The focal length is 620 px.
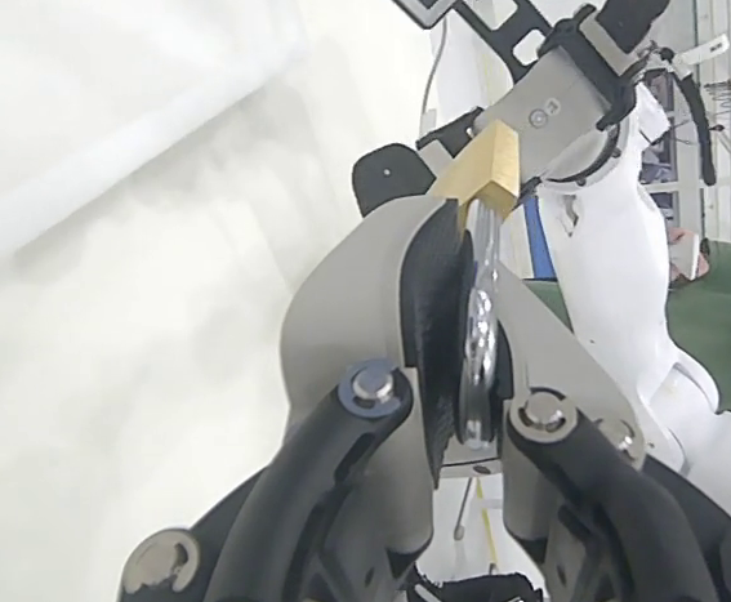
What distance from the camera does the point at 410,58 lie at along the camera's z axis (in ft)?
2.51

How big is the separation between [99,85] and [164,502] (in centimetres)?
22.0

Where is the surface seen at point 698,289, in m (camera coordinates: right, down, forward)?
(0.611, -0.018, 1.065)

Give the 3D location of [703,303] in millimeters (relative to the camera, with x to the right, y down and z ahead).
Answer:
(606, 9, 1041)

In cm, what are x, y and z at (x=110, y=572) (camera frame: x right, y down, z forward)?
(-12.3, 13.2, 32.7)

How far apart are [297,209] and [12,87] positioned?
0.27 m

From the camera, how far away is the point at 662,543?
0.227 ft

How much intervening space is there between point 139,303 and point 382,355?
0.28 meters

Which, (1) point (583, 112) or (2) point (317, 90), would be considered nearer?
(1) point (583, 112)

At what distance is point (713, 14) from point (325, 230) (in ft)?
16.83

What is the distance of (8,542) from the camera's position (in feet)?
0.91

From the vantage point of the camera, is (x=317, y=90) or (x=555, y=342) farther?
(x=317, y=90)

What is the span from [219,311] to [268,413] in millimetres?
94

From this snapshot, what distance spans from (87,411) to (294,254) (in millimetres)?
219

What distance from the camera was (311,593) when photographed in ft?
0.26

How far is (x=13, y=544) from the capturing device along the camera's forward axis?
0.913ft

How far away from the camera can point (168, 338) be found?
1.204ft

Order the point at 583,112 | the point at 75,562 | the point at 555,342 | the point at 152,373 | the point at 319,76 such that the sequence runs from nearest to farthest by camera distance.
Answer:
the point at 555,342 → the point at 583,112 → the point at 75,562 → the point at 152,373 → the point at 319,76

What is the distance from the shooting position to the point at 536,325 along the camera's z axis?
0.10m

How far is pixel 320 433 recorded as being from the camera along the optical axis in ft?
0.29

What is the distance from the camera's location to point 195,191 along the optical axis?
15.28 inches

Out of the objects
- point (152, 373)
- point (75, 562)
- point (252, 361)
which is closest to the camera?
point (75, 562)

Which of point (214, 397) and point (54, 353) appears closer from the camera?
point (54, 353)
